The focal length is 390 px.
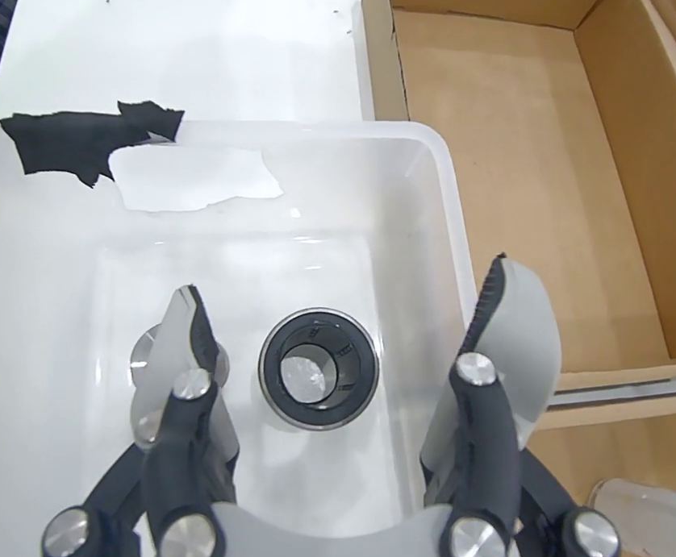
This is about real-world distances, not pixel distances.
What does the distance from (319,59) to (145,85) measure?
0.127 meters

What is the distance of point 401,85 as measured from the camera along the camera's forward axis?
0.708ft

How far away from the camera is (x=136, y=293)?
0.748 ft

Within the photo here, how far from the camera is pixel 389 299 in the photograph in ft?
0.782

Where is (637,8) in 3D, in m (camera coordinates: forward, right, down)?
(0.276, 0.235, -0.213)

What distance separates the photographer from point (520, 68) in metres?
0.315

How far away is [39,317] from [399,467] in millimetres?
206

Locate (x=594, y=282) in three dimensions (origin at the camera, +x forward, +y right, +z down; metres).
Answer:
(0.267, 0.185, 0.003)

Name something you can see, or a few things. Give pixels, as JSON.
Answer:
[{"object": "clear bin", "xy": [202, 140]}]

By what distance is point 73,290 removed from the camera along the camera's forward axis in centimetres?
21.6

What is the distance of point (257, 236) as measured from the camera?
0.245m

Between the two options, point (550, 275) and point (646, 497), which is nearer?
point (646, 497)

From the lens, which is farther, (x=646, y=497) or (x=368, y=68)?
(x=368, y=68)

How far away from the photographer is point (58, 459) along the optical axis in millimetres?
191

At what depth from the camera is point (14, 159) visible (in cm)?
15.3

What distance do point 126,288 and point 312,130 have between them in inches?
5.82

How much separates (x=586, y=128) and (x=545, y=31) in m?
0.104

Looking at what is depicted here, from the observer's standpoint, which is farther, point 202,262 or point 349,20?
point 349,20
